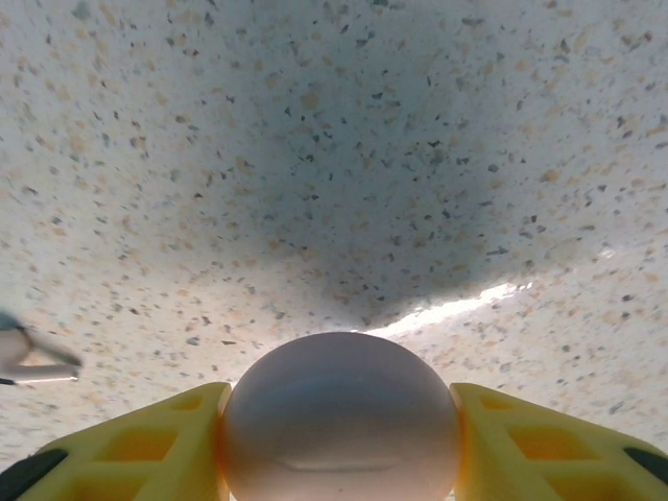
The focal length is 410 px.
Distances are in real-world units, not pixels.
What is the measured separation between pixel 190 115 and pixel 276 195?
1.17 inches

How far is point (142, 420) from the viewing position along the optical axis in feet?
0.241

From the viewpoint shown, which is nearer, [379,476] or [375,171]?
[379,476]

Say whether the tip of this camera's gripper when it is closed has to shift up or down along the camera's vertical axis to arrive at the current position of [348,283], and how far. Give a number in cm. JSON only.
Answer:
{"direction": "up", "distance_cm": 2.6}

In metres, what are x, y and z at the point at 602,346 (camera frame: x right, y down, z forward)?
(0.077, 0.026, 0.116)

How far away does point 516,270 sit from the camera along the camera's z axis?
4.36 inches

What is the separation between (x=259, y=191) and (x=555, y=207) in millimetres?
77

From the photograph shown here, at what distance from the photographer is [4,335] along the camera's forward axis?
0.442ft

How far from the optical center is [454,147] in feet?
0.329

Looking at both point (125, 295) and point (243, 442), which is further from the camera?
point (125, 295)

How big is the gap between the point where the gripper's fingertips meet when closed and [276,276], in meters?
0.043

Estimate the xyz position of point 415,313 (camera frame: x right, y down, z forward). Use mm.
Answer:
(23, 17, 119)

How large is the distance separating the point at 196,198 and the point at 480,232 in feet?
0.255

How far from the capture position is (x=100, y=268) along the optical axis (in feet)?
0.414

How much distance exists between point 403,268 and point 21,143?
4.43 inches

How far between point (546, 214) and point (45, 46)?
134 mm

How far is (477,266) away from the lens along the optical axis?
0.365 feet

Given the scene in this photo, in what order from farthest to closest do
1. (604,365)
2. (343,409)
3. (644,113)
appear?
1. (604,365)
2. (644,113)
3. (343,409)

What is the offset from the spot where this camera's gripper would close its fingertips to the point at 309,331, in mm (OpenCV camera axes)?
(-9, -11, 33)

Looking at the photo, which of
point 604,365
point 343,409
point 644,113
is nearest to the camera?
point 343,409

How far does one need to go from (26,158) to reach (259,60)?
0.074 m

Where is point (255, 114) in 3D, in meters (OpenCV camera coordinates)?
(-0.020, -0.035, 0.103)

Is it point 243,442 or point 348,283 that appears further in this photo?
point 348,283

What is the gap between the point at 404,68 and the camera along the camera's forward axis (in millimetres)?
95

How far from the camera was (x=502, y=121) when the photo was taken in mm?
97

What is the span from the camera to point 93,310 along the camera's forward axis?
13.3 centimetres

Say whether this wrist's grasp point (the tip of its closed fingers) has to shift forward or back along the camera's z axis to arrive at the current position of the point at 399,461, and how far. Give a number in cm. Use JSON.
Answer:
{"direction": "back", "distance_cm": 1.9}
